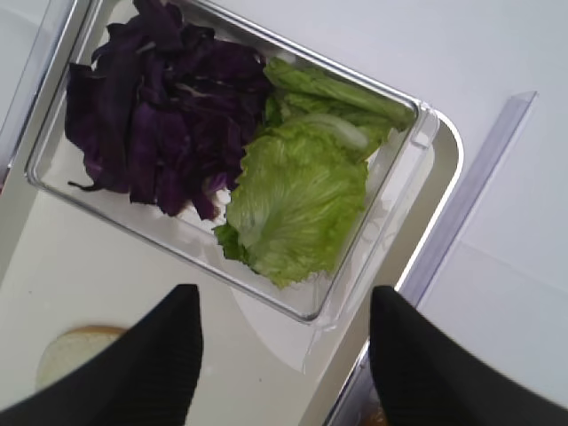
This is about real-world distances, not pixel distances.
need distance the spot at (x=299, y=85) to the spot at (x=530, y=27) Answer: roughly 147 mm
The spot at (x=299, y=85) vs the spot at (x=194, y=276): is the first one nearer the camera? Answer: yep
Camera-to-spot at (x=190, y=380) range? Answer: roughly 107 mm
Tell me the distance between the camera and the spot at (x=493, y=384). Answer: roughly 72 mm
